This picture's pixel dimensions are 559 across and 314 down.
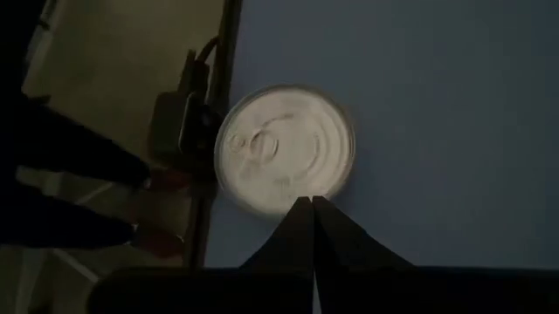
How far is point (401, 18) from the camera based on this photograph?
21.7cm

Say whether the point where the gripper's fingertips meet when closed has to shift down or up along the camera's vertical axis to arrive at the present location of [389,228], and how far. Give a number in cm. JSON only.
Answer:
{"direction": "down", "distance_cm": 2.5}

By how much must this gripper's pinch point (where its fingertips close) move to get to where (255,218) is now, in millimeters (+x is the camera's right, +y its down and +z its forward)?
(-29, 24, 94)

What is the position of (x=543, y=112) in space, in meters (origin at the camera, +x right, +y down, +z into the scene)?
(0.161, -0.029, 0.174)

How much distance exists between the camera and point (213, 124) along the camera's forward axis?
20.8cm

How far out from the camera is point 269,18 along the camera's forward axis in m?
0.252

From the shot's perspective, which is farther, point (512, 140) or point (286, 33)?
point (286, 33)

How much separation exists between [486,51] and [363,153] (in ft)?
0.358

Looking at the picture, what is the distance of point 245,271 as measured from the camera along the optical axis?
35 millimetres

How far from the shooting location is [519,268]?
155mm

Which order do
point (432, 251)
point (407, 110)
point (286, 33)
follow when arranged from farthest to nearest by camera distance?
point (286, 33), point (407, 110), point (432, 251)

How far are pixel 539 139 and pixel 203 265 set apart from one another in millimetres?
231

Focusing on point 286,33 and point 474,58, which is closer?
point 474,58

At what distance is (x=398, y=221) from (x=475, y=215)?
0.143ft

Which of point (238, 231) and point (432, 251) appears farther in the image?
point (238, 231)

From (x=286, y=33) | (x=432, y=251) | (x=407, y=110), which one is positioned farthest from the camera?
(x=286, y=33)

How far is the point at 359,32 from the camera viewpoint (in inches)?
8.81

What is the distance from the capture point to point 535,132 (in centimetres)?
17.2

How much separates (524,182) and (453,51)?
0.324 ft

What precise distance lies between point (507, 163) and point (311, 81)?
5.51 inches

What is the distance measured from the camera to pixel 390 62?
21.0 centimetres

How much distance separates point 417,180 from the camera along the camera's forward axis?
0.182 meters

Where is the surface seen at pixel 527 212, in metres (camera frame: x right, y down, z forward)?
(0.141, 0.030, 0.162)

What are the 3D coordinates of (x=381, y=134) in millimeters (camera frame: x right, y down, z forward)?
(69, -17, 197)

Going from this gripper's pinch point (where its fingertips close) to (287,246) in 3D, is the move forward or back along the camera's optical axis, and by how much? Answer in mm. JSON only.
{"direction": "back", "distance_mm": 43}

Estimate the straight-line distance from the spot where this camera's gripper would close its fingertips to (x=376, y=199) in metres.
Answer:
0.092

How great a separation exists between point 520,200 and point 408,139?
2.79 inches
